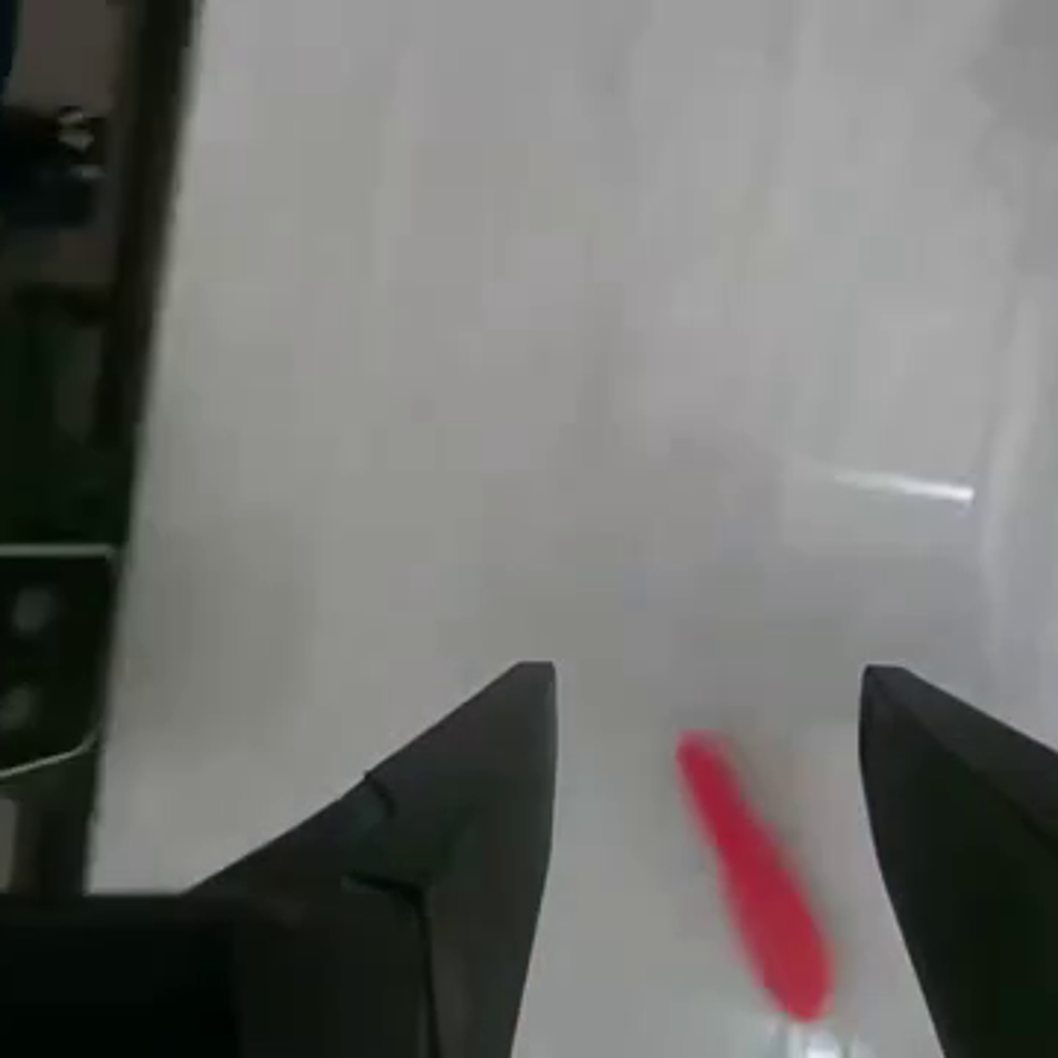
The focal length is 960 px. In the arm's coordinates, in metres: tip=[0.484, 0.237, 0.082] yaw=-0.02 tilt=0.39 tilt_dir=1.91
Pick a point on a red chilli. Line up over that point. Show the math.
Red chilli: pixel (753, 877)
Going straight down, the gripper lands at: (738, 634)
Offset right in the picture ≈ 0.003 m
Offset up in the picture ≈ -0.047 m
Picture right, in the arm's axes = (cos(yaw), sin(yaw)) = (cos(-0.02), sin(-0.02)) = (1.000, -0.020)
Picture up, in the arm's axes = (-sin(yaw), cos(yaw)) = (0.020, 1.000)
Move = offset right × picture right + offset up × picture up = 0.003 × (1.000, -0.020) + (-0.047) × (0.020, 1.000) = (0.002, -0.047) m
Target = tip + move = (0.484, 0.237) + (0.002, -0.047) = (0.486, 0.190) m
Distance to move = √(0.002² + (-0.047)²) = 0.047 m
Lined up to begin with (within 0.02 m)? 0.047 ≥ 0.02, so no
